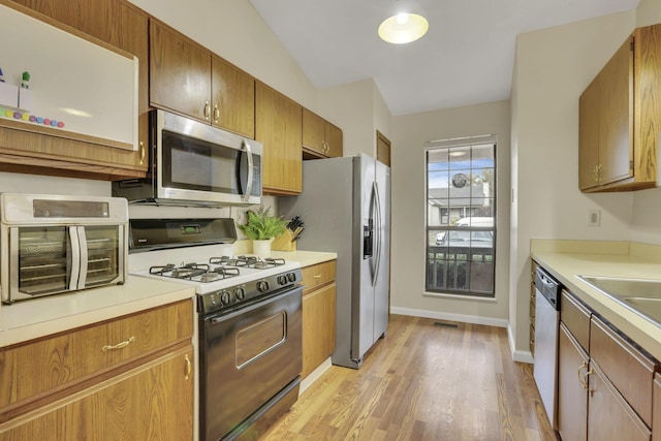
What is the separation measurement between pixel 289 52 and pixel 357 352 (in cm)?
271

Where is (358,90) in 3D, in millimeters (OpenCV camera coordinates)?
(287, -1314, 3285)

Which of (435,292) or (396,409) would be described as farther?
(435,292)

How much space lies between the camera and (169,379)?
126 centimetres

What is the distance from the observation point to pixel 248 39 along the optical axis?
2.57 m

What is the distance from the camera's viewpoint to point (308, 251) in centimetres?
267

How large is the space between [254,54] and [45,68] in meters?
1.72

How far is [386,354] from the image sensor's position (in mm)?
2846

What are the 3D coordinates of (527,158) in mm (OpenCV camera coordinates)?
(1595, -502, 2637)

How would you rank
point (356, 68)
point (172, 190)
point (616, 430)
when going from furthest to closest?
point (356, 68), point (172, 190), point (616, 430)

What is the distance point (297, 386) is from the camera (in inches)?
79.5

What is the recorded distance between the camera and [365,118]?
3.27 metres

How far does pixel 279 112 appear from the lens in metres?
2.44

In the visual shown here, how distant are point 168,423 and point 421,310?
3.18 meters

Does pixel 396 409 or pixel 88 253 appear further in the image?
pixel 396 409

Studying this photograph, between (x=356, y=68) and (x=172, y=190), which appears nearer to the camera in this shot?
(x=172, y=190)

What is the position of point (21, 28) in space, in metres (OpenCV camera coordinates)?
(-1.05, -0.65, 1.10)

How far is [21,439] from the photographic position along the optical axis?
0.88m

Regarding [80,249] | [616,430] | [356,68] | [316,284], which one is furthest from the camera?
[356,68]

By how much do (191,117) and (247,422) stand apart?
63.0 inches

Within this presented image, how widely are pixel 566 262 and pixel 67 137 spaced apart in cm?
262

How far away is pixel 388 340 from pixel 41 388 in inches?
108

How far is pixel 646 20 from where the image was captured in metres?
2.21
